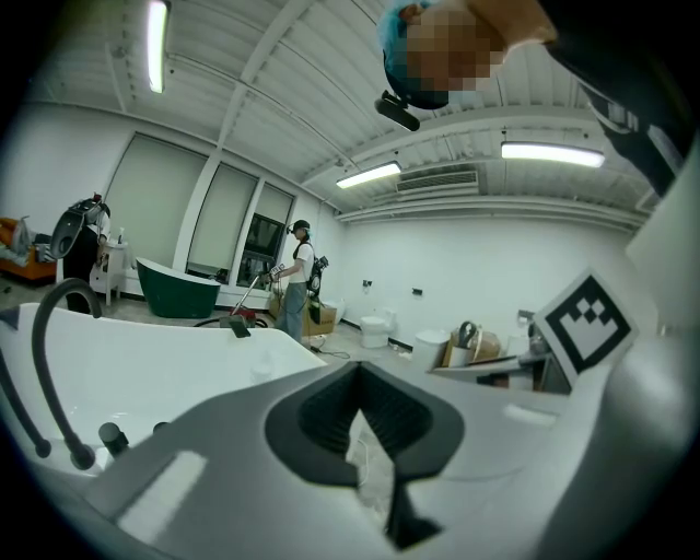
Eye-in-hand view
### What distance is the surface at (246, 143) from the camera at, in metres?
About 1.959m.

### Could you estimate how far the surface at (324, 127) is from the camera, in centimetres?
About 166.6cm.

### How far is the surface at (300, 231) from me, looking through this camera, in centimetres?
About 175.3cm.

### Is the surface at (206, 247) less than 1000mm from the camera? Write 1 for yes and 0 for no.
0

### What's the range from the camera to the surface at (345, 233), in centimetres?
About 408.7cm.

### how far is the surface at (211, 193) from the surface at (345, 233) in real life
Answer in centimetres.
About 297.9cm.

